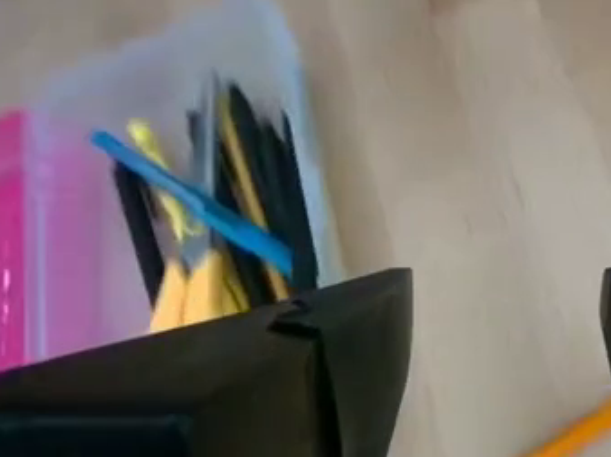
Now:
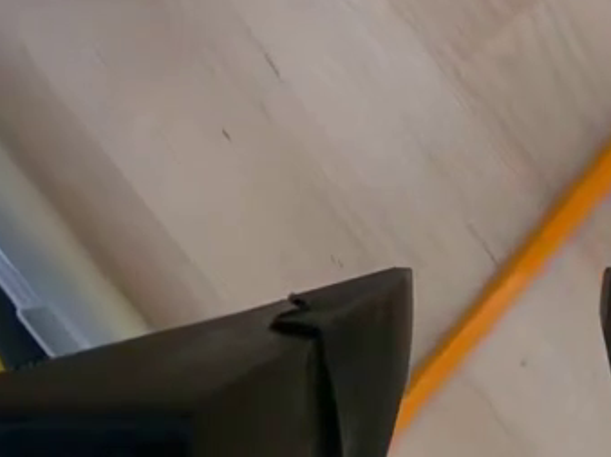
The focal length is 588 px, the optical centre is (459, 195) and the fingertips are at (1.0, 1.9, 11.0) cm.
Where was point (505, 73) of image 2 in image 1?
out of view
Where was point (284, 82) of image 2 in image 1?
[525, 210]
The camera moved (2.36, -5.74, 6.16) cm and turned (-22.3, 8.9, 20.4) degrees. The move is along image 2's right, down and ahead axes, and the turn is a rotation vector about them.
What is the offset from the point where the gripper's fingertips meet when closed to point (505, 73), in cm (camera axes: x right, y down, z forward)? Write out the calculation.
Same point in image 1: out of view, so can't triangulate
Depth by eye ~ 15.4 cm
Right of the camera = (x - centre x) * depth / focal length = (505 - 459) * 15.4 / 588 = 1.2 cm
Down from the camera = (y - centre y) * depth / focal length = (73 - 195) * 15.4 / 588 = -3.2 cm
From the fingertips = (right, down, depth) - fingertips = (1.2, -3.2, 15.4) - (1.0, 1.9, 11.0) = (0.2, -5.1, 4.4) cm
Between the fingers? no
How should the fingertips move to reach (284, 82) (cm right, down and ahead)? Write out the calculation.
Same point in image 1: (525, 210)
Lens distortion: small
With the camera's turn undone = (525, 210) rotated by (22.3, -8.9, -20.4) degrees = (394, -33)
Shift in y = -33 - 82 = -115 px
Pixels from centre = -33 - 195 = -228 px
Depth = (focal length * move down - pixels from centre * move ahead) / shift = (588 * (-5.74) - (-228) * 6.16) / (-115) = (-3375.12 - (-1404.48)) / (-115) = -1970.64 / (-115) = 17.1 cm
Right of the camera = (x - centre x) * depth / focal length = (284 - 459) * 17.1 / 588 = -5.1 cm
Down from the camera = (y - centre y) * depth / focal length = (82 - 195) * 17.1 / 588 = -3.3 cm
From the fingertips = (right, down, depth) - fingertips = (-5.1, -3.3, 17.1) - (1.0, 1.9, 11.0) = (-6.1, -5.2, 6.1) cm
Between the fingers? no
